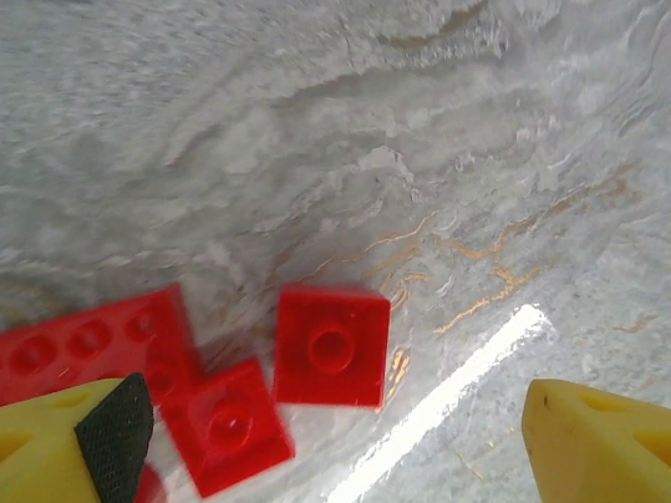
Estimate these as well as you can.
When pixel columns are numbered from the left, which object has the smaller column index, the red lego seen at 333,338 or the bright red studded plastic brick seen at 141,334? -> The bright red studded plastic brick
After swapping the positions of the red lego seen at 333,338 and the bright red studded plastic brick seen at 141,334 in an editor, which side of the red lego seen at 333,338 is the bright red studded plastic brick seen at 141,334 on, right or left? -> Right
